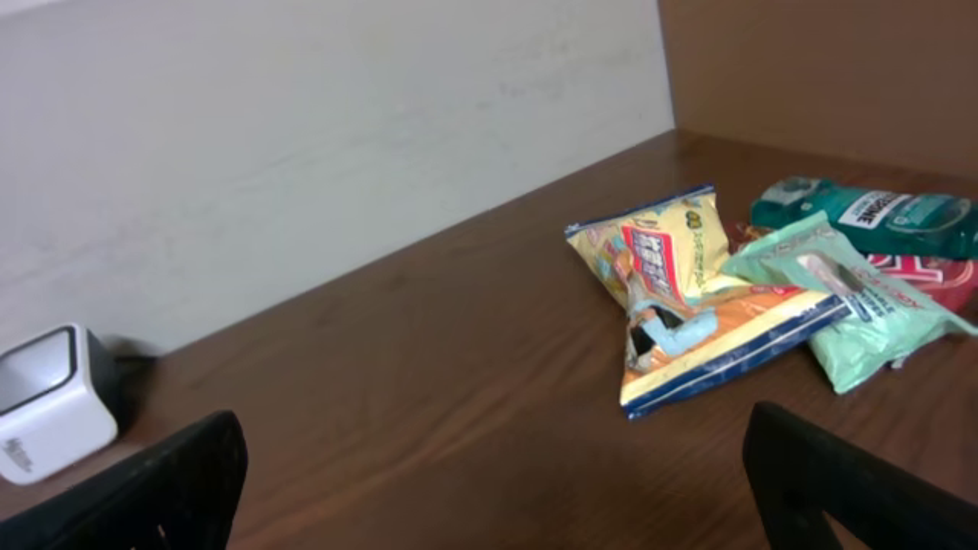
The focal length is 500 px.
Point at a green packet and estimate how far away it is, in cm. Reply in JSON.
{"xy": [806, 257], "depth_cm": 32.6}
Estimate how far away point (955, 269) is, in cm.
30.9
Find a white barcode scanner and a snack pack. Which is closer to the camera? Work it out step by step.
White barcode scanner: pixel (58, 373), depth: about 42.7 cm
Snack pack: pixel (714, 323), depth: about 29.3 cm
Depths: 29.3 < 42.7
Answer: snack pack
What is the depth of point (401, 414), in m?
0.36
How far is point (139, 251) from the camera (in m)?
0.51
